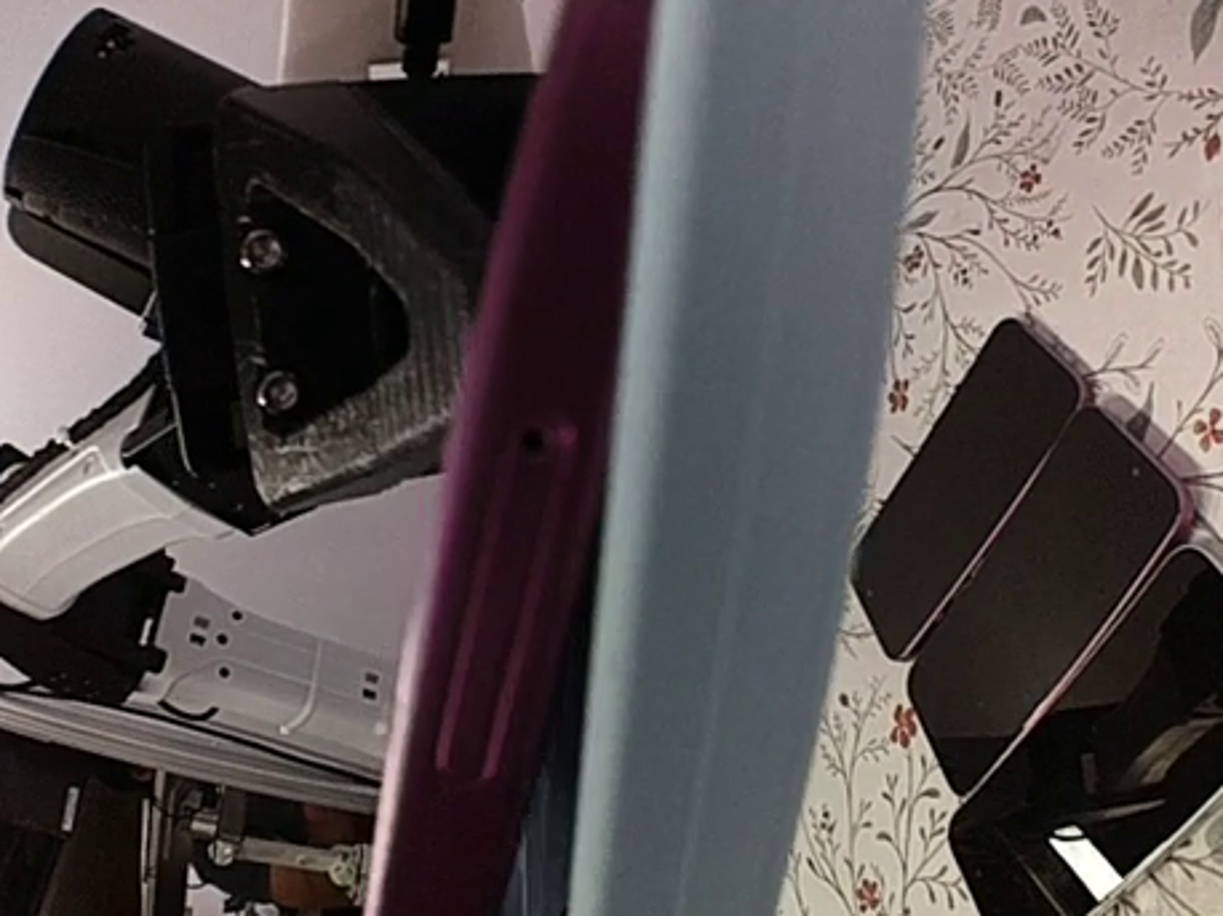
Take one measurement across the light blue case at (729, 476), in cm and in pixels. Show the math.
Physical span ~ 1.2 cm
Endpoints: (613, 465), (860, 489)
Span in pixels = sqrt((860 - 613)**2 + (489 - 465)**2) = 248 px
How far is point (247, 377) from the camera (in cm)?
13.3
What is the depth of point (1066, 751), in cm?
27.3
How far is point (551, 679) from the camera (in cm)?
6.1
